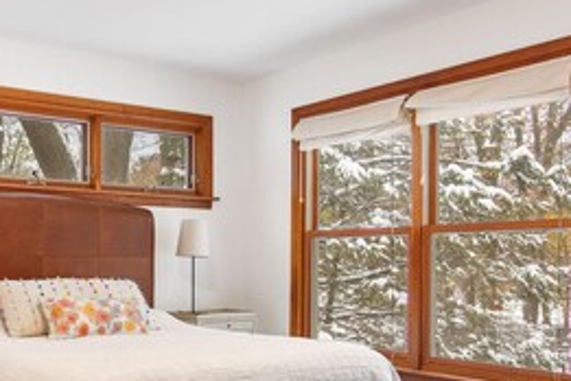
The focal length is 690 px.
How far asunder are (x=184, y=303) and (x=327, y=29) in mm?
2074

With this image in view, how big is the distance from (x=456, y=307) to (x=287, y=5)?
6.24 ft

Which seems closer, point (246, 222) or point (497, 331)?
point (497, 331)

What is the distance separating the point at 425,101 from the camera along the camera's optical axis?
13.3ft

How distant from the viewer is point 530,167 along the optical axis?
3748mm

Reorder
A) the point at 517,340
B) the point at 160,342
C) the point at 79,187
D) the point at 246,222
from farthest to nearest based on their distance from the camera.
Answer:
the point at 246,222
the point at 79,187
the point at 517,340
the point at 160,342

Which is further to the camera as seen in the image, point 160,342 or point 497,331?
point 497,331

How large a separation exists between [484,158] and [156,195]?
2118mm

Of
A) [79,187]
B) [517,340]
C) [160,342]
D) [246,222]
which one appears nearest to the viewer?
[160,342]

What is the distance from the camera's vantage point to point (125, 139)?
4705 mm

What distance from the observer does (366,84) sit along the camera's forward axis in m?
4.49

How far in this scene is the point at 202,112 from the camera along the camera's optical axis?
507cm

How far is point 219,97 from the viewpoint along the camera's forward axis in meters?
5.20

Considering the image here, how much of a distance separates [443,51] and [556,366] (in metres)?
1.79

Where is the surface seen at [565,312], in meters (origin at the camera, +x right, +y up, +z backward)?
(1.34, -0.60, -3.53)

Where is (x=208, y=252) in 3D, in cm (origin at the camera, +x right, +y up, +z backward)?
(-55, -44, -480)

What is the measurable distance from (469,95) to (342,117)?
0.88 metres

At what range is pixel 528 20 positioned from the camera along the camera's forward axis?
12.3 ft

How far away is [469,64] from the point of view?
156 inches

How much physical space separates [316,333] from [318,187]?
3.30ft

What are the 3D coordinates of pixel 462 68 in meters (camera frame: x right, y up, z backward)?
(0.93, 0.64, -3.98)

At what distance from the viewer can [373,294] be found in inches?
174

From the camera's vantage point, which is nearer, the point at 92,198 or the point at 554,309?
the point at 554,309
